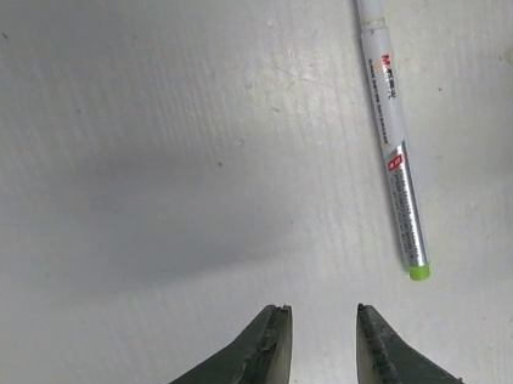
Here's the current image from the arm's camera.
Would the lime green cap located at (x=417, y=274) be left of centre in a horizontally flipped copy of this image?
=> yes
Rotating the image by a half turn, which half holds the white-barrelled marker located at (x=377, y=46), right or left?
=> left
